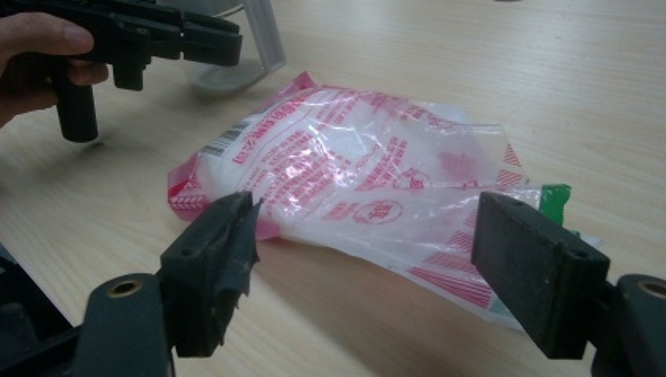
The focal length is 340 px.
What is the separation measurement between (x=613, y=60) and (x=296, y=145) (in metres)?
0.288

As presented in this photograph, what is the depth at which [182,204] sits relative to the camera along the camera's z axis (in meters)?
0.191

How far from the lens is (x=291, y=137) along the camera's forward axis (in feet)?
0.602

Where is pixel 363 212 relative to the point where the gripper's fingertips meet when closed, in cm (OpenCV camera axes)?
(0.5, 0.4, 3.6)

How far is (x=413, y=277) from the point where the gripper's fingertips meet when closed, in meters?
0.035

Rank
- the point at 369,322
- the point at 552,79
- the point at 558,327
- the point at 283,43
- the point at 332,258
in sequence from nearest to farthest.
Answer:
1. the point at 558,327
2. the point at 369,322
3. the point at 332,258
4. the point at 552,79
5. the point at 283,43

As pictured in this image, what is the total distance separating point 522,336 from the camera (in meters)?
0.144

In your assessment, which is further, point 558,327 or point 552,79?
point 552,79

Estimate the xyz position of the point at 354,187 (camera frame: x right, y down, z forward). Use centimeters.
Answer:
(1.1, 0.0, 16.9)

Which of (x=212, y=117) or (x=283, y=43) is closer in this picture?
(x=212, y=117)

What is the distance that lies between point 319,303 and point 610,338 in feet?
0.394

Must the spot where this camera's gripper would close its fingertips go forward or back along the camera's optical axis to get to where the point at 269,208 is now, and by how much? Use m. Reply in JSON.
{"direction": "forward", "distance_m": 0.045}

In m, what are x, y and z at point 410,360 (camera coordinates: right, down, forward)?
(0.033, 0.072, 0.143)

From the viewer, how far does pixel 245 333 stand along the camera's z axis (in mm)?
158

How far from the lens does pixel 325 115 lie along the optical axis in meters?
0.195

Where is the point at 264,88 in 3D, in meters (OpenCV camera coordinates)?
(-0.063, -0.092, 0.316)

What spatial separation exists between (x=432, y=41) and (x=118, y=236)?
32.7 cm

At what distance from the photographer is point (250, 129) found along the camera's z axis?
188 mm

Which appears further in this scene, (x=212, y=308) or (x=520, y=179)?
(x=520, y=179)

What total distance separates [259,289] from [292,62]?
0.251m

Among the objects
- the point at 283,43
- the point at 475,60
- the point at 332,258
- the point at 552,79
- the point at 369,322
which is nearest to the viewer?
the point at 369,322

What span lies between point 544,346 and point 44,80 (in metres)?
0.324

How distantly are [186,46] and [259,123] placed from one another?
100mm

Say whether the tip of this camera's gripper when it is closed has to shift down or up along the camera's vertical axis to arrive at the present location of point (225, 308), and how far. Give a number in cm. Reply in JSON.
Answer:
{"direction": "down", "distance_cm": 2.0}

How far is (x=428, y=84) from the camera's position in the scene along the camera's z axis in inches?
11.47

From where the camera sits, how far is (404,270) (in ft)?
0.412

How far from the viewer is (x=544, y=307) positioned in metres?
0.072
